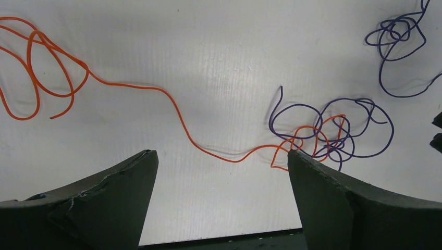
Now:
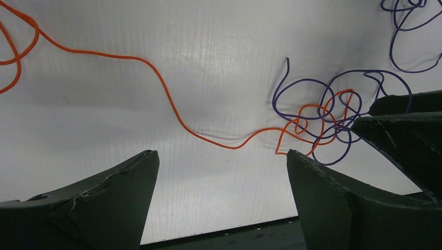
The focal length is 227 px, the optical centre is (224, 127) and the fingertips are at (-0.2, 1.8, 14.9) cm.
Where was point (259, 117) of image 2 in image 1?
[257, 136]
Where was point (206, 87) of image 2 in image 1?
[211, 110]
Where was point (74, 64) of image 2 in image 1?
[110, 94]
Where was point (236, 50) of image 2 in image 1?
[236, 81]
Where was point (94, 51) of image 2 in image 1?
[124, 84]
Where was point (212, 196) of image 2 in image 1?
[217, 204]
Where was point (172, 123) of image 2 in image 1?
[183, 139]
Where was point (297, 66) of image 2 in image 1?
[290, 92]
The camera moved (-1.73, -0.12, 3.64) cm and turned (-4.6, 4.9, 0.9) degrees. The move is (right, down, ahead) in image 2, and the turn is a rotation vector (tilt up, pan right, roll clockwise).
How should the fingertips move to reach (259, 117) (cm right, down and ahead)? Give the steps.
Same point in image 1: (257, 136)
Lens distortion: small
Corrected for the turn = (257, 136) rotated by (4.6, -4.9, -0.9) degrees = (237, 117)
Parallax in x = 237 - 259 = -22 px
Pixels from centre = 237 - 224 = 13 px
Depth = (focal length · move right - pixels from centre · move ahead) / parallax = (227 · (-1.73) - 13 · 3.64) / (-22) = (-392.71 - 47.32) / (-22) = -440.03 / (-22) = 20.0 cm
Right of the camera = (x - centre x) · depth / focal length = (259 - 224) · 20.0 / 227 = 3.1 cm
Down from the camera = (y - centre y) · depth / focal length = (117 - 127) · 20.0 / 227 = -0.9 cm
From the fingertips = (right, down, depth) - fingertips = (3.1, -0.9, 20.0) - (-0.2, 1.8, 14.9) = (3.3, -2.7, 5.1) cm
Is that point where the fingertips would close? no
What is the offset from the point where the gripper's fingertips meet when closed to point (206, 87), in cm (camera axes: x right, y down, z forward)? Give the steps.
Same point in image 1: (211, 110)
Lens distortion: small
Corrected for the turn = (211, 110) rotated by (4.6, -4.9, -0.9) degrees = (191, 92)
Parallax in x = 191 - 206 = -15 px
Pixels from centre = 191 - 224 = -33 px
Depth = (focal length · move right - pixels from centre · move ahead) / parallax = (227 · (-1.73) - (-33) · 3.64) / (-15) = (-392.71 - (-120.12)) / (-15) = -272.59 / (-15) = 18.2 cm
Right of the camera = (x - centre x) · depth / focal length = (206 - 224) · 18.2 / 227 = -1.4 cm
Down from the camera = (y - centre y) · depth / focal length = (87 - 127) · 18.2 / 227 = -3.2 cm
From the fingertips = (right, down, depth) - fingertips = (-1.4, -3.2, 18.2) - (-0.2, 1.8, 14.9) = (-1.2, -5.0, 3.3) cm
Is that point where the fingertips would close? no
